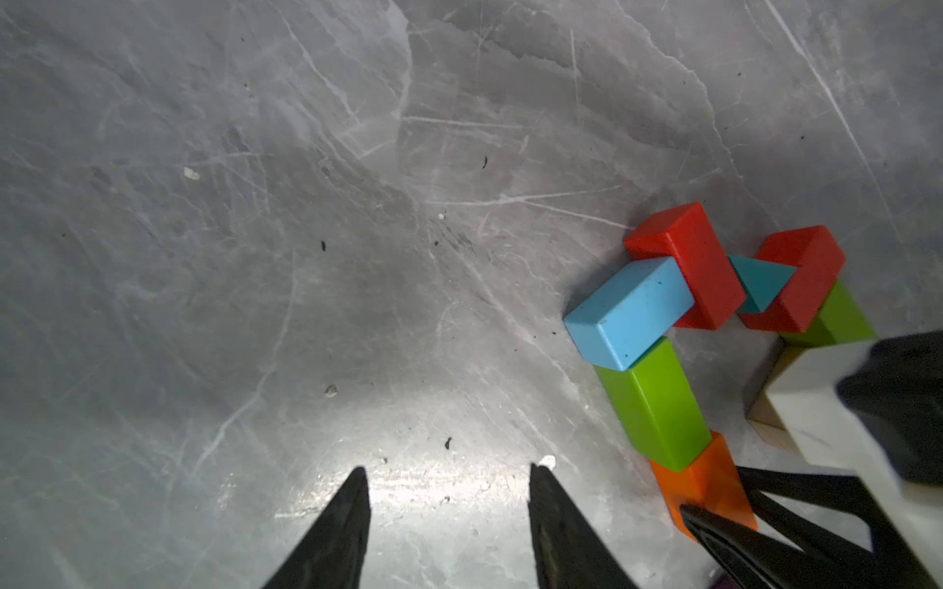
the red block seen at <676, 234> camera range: 16.9 centimeters
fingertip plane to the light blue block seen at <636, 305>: 8.1 centimeters
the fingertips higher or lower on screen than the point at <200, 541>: higher
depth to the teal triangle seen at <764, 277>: 18.6 centimeters
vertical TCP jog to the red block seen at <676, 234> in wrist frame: 3.8 centimeters up
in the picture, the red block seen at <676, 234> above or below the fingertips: above
